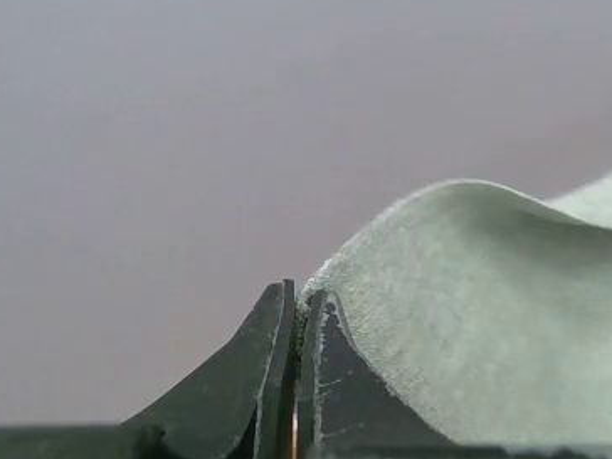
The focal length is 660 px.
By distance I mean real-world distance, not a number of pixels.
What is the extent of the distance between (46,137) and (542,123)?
0.366 metres

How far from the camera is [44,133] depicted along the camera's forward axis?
28.8 centimetres

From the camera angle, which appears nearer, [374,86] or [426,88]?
[374,86]

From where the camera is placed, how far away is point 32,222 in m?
0.314

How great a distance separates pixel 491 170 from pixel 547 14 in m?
0.128

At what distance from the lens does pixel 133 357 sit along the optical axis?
0.414 meters

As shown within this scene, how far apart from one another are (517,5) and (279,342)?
0.358 m

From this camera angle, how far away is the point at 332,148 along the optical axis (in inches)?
15.38

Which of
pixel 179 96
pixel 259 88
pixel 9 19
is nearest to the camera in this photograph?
pixel 9 19

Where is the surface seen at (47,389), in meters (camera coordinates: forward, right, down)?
(0.391, -0.149, 0.092)

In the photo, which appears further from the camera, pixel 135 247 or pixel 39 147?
pixel 135 247

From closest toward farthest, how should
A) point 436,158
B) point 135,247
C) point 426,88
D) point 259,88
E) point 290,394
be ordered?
1. point 290,394
2. point 259,88
3. point 135,247
4. point 426,88
5. point 436,158

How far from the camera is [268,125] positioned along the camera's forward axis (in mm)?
353

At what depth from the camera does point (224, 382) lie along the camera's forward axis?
0.306 ft

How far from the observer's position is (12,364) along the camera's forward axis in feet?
1.194

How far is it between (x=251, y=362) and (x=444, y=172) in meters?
0.389

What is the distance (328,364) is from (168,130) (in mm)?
243

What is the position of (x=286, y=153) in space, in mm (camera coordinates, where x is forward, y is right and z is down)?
(374, -11, -43)

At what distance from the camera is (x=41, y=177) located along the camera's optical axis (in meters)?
0.301

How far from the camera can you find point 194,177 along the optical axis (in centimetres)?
34.9

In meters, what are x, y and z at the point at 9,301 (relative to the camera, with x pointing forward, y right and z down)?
(0.336, -0.148, 0.036)

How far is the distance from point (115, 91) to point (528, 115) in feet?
1.040

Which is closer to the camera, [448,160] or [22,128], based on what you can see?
[22,128]
